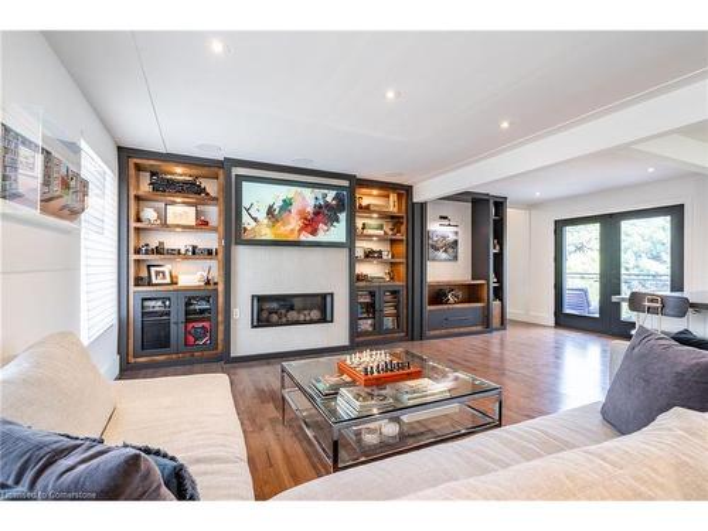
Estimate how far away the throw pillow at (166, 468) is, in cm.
70.9
